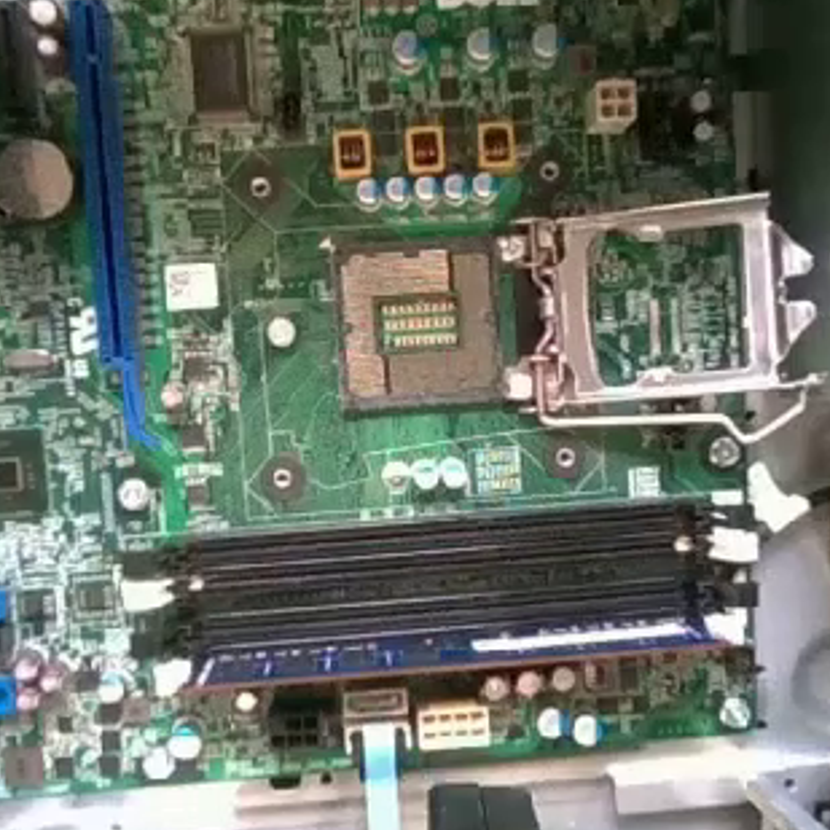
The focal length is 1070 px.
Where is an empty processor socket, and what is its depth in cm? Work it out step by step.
Position in the image: (417, 329)
Edge pixels: (414, 247), (423, 405)
Apparent span = √((423 − 414)² + (405 − 247)²) = 158 px
Real span ≈ 4.1 cm
Distance from the camera = focal length × real span ÷ apparent span = 1070 × 4.1 ÷ 158 = 27.8 cm
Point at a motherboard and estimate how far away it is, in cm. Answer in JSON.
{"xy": [326, 237], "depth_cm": 27.2}
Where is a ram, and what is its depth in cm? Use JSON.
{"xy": [457, 643], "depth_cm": 26.9}
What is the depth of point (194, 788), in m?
0.296
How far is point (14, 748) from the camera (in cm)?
27.7
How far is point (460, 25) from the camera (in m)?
0.268
